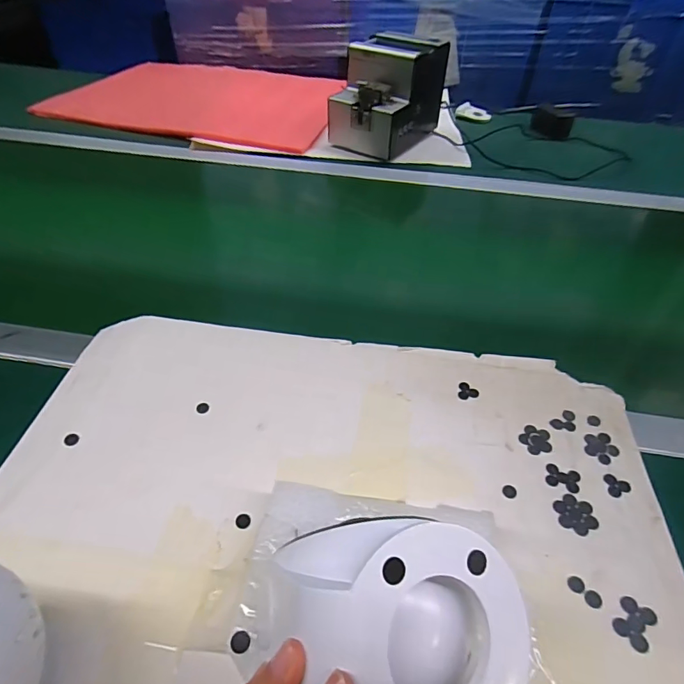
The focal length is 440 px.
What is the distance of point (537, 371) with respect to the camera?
1.359 ft

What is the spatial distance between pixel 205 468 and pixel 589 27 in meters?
1.129

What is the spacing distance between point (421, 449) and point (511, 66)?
100.6 cm

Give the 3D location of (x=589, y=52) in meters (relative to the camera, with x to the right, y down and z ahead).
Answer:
(0.531, -0.620, 0.950)

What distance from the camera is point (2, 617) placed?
194mm

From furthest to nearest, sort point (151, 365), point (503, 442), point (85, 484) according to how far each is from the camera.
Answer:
point (151, 365) → point (503, 442) → point (85, 484)

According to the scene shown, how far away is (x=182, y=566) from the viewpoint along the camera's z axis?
29.0 cm

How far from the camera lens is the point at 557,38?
942 millimetres

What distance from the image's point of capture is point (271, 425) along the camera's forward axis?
0.373m

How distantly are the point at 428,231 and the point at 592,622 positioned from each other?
106.9 centimetres

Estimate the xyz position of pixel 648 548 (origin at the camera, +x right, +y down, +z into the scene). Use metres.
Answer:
(0.214, 0.144, 0.309)

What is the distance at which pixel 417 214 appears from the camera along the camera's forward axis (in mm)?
1206

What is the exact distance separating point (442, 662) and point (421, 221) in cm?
113.9

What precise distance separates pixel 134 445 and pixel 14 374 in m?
0.168

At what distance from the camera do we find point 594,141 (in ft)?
2.707

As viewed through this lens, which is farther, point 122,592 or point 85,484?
point 85,484

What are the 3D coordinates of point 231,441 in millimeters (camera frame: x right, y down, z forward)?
(-90, 81, 362)

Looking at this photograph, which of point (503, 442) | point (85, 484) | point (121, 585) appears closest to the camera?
point (121, 585)

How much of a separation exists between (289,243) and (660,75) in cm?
93.0

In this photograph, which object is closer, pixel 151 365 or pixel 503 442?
pixel 503 442

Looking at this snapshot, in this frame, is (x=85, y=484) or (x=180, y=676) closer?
(x=180, y=676)

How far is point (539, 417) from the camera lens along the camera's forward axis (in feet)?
1.265

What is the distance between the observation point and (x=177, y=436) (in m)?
0.366
